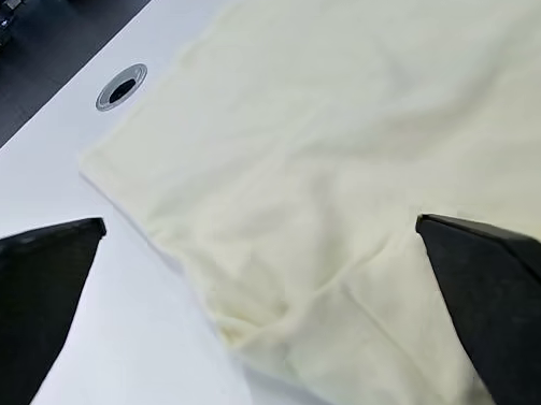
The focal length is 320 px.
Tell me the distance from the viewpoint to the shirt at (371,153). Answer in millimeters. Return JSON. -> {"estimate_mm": 159}
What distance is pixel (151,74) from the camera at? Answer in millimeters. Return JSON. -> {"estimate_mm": 327}
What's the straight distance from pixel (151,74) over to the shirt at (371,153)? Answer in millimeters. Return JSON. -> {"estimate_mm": 255}
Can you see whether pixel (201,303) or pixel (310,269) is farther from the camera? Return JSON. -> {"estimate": "pixel (201,303)"}
